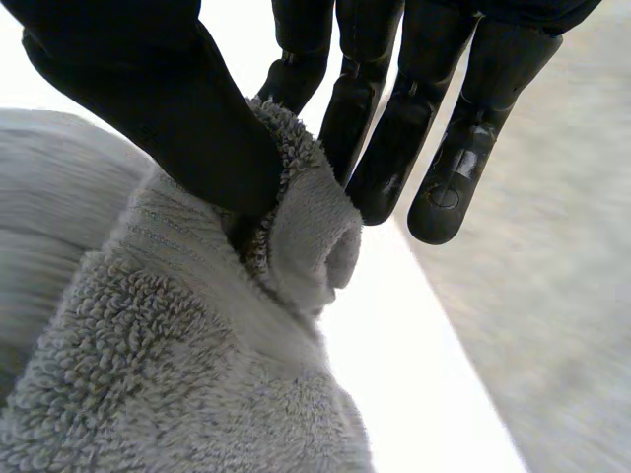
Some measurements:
distance the point at (405, 321) and the point at (434, 442)
Measure in inches. Answer in a sentence. The distance from the point at (405, 321) to the point at (434, 442) is 5.6 inches.
If you stretched a string from the point at (429, 398) straight to the point at (434, 251), how long would it be? Measure in inches. Answer in a sentence. The vector from the point at (429, 398) to the point at (434, 251) has a length of 12.8 inches.
From this vantage point, how far off is the point at (434, 251)? Measure in inches. Answer in a sentence. The z-distance from the camera to the point at (434, 251) is 25.8 inches.
Which one's further back, the point at (627, 190) or the point at (434, 442)? Answer in a sentence. Ranking the point at (627, 190) and the point at (434, 442) by depth, the farther comes out as the point at (627, 190).
I'd like the distance from the camera to the point at (601, 185). Measure in inches. Tell me briefly. The depth of the point at (601, 185) is 20.9 inches.
I need the actual distance from the point at (600, 121) to the point at (627, 190), not the on-screen one. Measure in inches. Answer in a sentence. A straight line from the point at (600, 121) to the point at (627, 190) would be 4.6 inches long.
